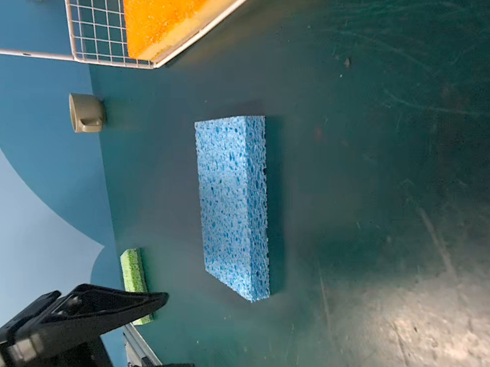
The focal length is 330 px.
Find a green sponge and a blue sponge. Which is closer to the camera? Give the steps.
Green sponge: at (133, 270), depth: about 54.4 cm
Blue sponge: at (232, 149), depth: about 22.5 cm
Comparison: 22.5 < 54.4
Closer: blue sponge
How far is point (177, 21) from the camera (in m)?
0.24
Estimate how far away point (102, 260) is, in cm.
78.2
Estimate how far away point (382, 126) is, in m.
0.15
